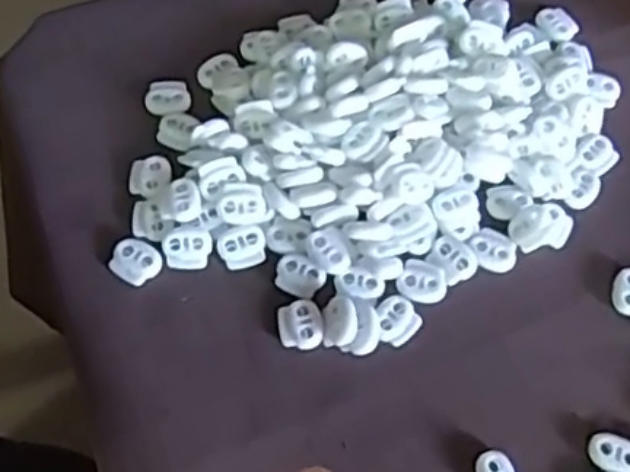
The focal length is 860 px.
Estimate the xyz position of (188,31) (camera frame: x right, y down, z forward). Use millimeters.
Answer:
(-66, -107, 445)

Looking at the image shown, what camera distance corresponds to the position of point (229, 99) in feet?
1.372

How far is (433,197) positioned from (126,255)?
0.470 feet

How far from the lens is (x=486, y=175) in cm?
41.5

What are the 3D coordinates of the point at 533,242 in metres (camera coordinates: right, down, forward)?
(0.101, 0.003, 0.400)

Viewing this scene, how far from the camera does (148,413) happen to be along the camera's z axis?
1.225ft

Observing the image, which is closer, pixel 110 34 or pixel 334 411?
pixel 334 411

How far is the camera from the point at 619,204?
16.42 inches

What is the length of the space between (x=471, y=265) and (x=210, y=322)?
0.121 m

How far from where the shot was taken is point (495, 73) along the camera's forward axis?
16.65 inches

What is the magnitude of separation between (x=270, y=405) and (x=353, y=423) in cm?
3.6

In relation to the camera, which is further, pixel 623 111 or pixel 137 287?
pixel 623 111

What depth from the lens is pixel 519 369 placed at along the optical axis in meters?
0.379

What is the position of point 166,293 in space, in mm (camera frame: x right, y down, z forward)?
(-67, 26, 386)

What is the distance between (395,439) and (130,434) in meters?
0.114

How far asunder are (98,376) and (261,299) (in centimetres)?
7.9

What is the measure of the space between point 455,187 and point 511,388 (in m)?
0.096

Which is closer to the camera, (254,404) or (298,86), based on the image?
(254,404)

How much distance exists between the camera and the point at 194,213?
0.394 metres

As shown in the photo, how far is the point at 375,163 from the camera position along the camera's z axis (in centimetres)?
39.8

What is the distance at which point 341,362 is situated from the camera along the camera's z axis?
37.3 centimetres
